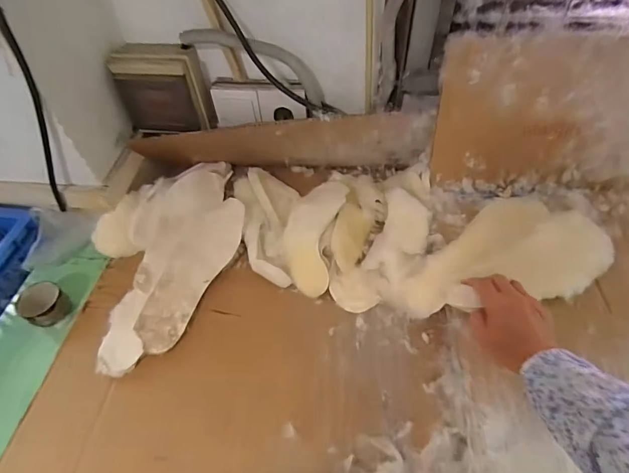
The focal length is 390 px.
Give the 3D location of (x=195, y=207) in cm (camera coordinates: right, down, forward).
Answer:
(-21.9, -5.3, 71.8)

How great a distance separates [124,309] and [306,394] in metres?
0.299

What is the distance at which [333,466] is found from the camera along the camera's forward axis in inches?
18.51

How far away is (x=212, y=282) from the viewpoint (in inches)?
24.75

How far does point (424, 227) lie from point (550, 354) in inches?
10.00

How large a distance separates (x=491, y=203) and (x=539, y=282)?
5.98 inches

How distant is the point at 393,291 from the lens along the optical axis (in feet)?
1.929

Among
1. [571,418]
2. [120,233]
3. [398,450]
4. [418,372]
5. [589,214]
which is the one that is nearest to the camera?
[571,418]

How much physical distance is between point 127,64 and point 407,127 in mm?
484

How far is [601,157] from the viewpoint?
630 mm

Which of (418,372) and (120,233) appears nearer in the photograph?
(418,372)

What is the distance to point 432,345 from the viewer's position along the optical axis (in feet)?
1.785

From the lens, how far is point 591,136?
613 mm

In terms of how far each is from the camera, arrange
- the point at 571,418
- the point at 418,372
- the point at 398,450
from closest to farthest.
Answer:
1. the point at 571,418
2. the point at 398,450
3. the point at 418,372

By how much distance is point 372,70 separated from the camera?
2.158 ft

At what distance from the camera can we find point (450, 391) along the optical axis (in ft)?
1.561

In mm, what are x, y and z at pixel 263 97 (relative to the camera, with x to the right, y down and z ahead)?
(-91, -248, 699)

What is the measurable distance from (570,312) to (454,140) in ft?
1.008

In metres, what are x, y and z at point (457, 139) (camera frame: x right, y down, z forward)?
(0.235, -0.158, 0.641)

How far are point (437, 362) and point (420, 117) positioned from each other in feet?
1.289

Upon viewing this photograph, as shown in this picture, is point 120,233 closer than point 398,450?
No

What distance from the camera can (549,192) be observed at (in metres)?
0.649

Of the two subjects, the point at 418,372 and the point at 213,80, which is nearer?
the point at 418,372
